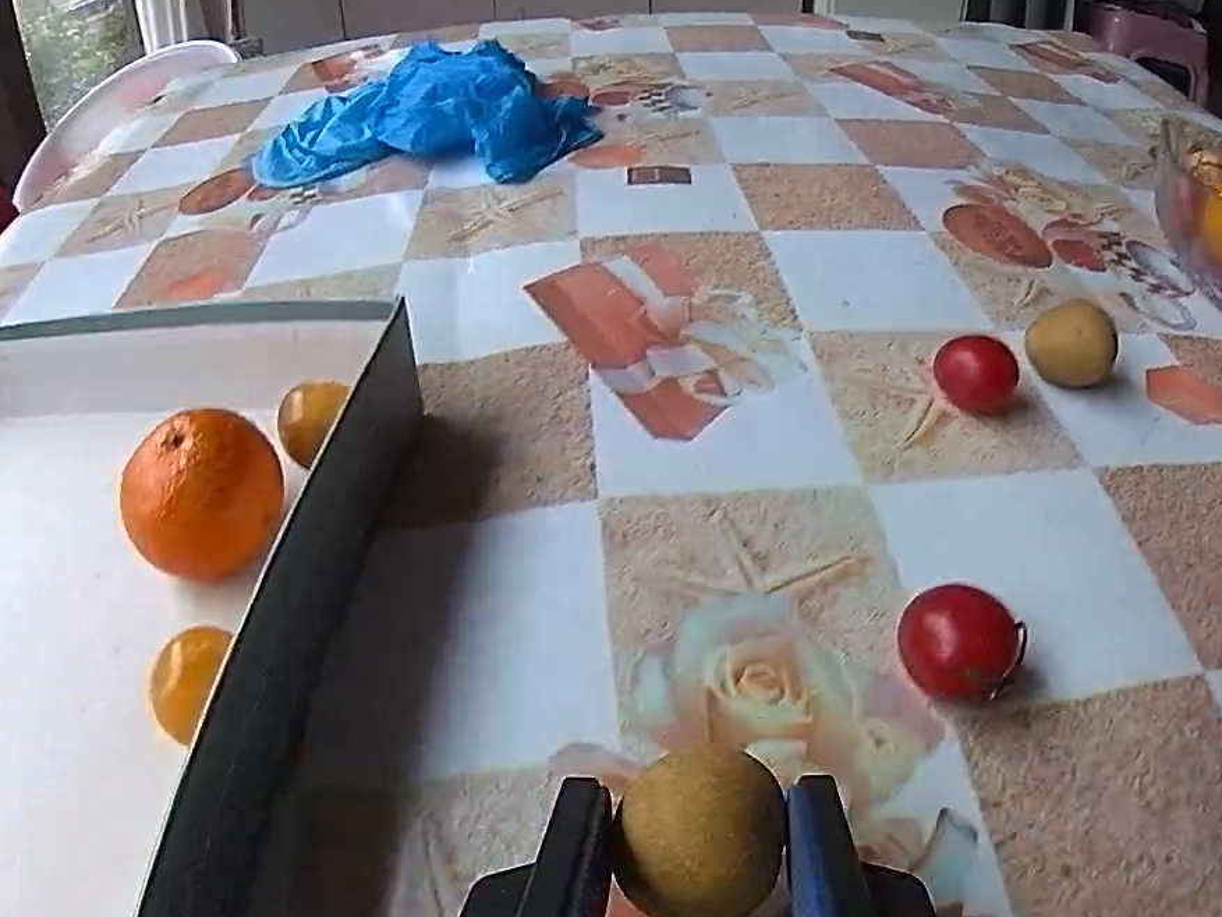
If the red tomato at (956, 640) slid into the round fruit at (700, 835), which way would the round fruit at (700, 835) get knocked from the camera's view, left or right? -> Left.
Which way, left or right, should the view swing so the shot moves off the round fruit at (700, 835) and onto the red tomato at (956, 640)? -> Right.
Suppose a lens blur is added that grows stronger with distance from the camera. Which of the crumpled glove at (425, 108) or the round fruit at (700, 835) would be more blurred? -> The crumpled glove.
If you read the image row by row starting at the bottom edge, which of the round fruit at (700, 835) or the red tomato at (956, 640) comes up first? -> The round fruit.
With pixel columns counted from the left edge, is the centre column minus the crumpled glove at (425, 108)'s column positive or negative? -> Positive.
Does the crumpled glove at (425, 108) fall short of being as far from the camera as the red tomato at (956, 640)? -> No.
